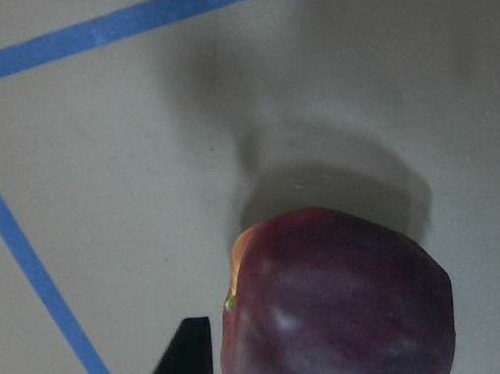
Prompt: how much sideways and how much vertical for the gripper to target the maroon apple at pixel (340, 308)
Report lengths in millimetres. Tell me briefly.
Response: About 9 millimeters left and 4 millimeters up.

Prompt: Could you estimate how far the maroon apple at pixel (340, 308) is from the camera (millimetres)? Tell me briefly.
Response: I'd estimate 164 millimeters.

